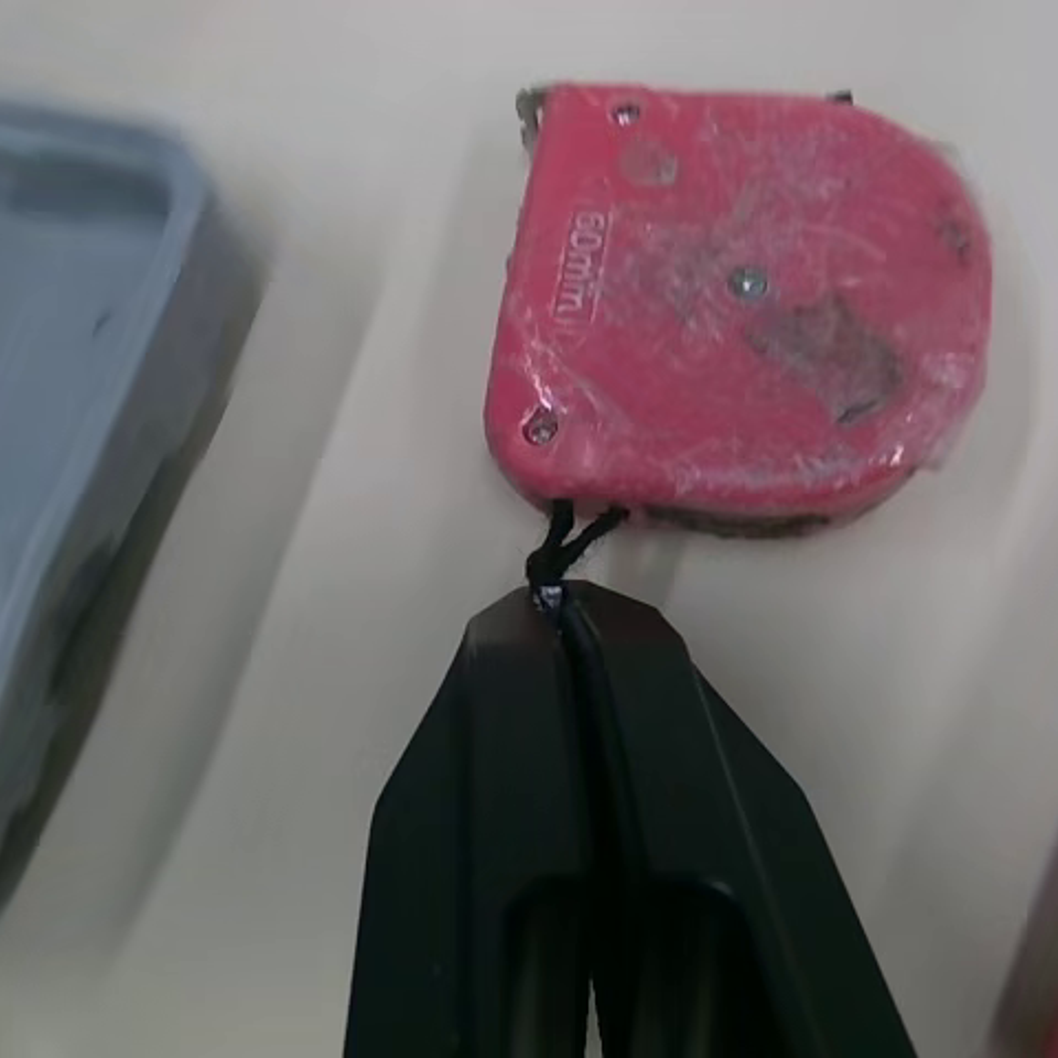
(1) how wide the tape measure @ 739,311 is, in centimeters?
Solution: Roughly 5.5 centimeters.
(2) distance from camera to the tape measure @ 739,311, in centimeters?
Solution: Roughly 9.9 centimeters.
